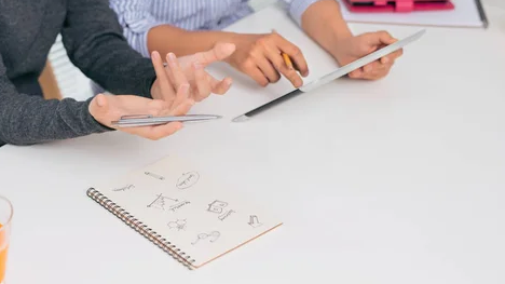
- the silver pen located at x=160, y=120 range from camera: 4 ft
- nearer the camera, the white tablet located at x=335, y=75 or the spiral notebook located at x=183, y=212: The spiral notebook
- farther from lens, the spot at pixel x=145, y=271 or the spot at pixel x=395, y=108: The spot at pixel x=395, y=108
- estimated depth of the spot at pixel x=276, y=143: 5 ft
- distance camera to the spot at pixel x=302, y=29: 6 ft
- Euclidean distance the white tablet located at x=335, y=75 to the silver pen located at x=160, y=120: 1 ft
